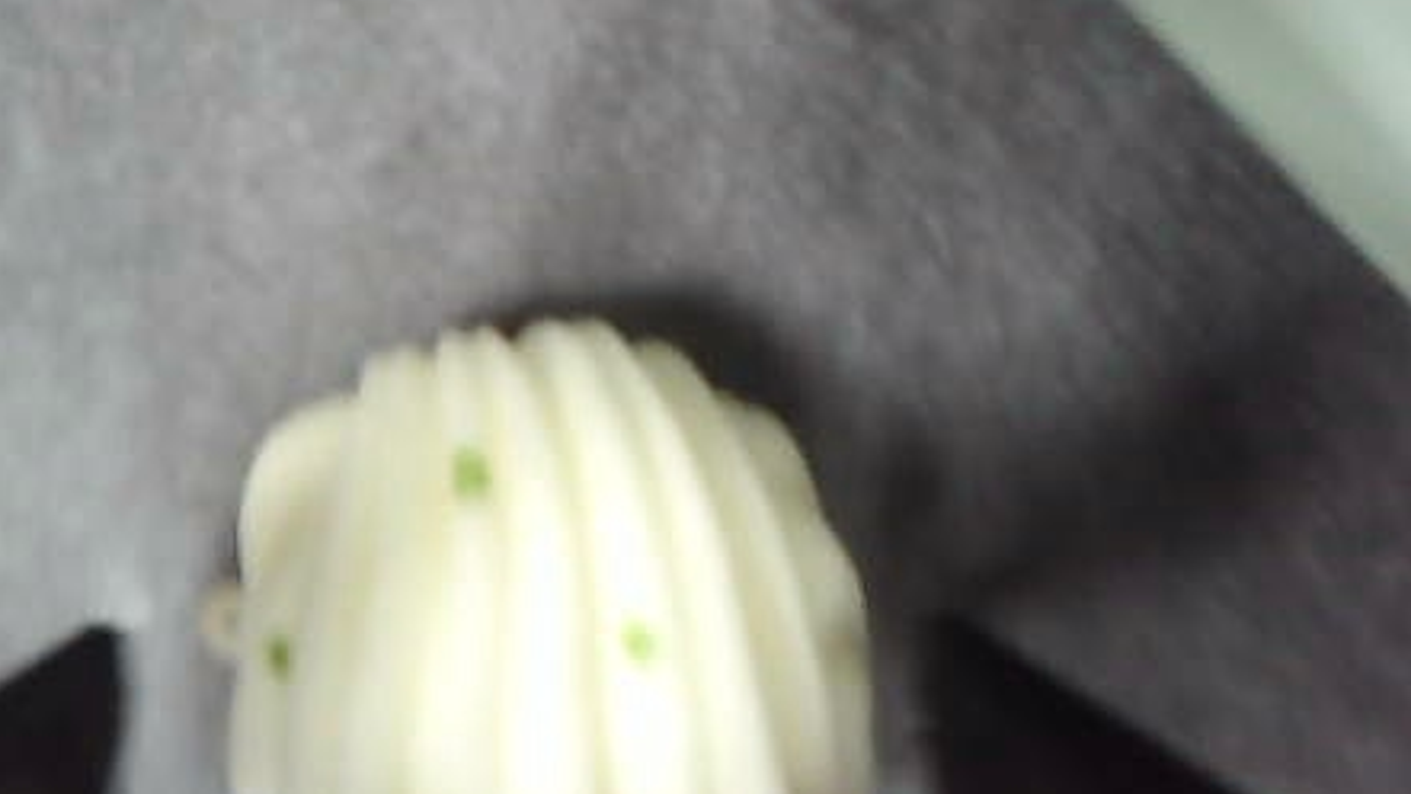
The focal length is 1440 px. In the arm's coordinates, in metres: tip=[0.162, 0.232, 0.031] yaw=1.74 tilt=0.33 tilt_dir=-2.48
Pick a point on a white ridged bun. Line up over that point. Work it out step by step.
White ridged bun: at (542, 680)
Spot straight below the gripper: (530, 668)
Error right in the picture ~ 0.003 m
Error up in the picture ~ 0.006 m
Picture right, in the arm's axes = (cos(yaw), sin(yaw)) = (cos(1.74), sin(1.74)) = (-0.168, 0.986)
Picture up, in the arm's axes = (-sin(yaw), cos(yaw)) = (-0.986, -0.168)
Move = error right * picture right + error up * picture up = 0.003 * (-0.168, 0.986) + 0.006 * (-0.986, -0.168) = (-0.006, 0.002) m
New position = tip + move = (0.162, 0.232) + (-0.006, 0.002) = (0.156, 0.234) m
Length of the move = sqrt((-0.006)**2 + 0.002**2) = 0.006 m
Lined up before moving (within 0.02 m)? 0.006 < 0.02, so yes
